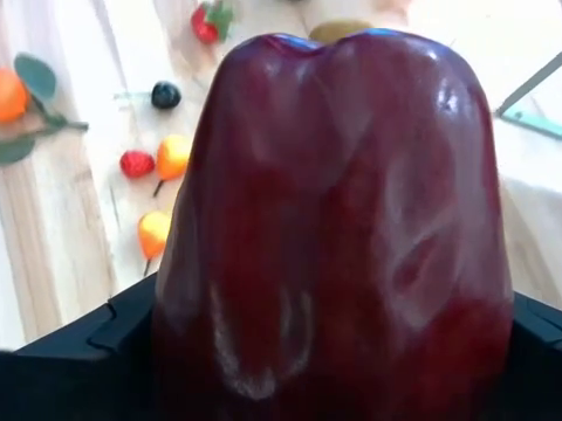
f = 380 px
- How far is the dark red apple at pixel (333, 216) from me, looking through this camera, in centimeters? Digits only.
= 6.0
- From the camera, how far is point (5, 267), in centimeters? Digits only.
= 28.7
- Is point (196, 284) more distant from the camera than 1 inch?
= Yes.
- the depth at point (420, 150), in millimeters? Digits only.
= 61
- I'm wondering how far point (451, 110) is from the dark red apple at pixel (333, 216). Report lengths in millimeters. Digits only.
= 27
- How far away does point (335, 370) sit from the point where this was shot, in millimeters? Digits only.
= 58
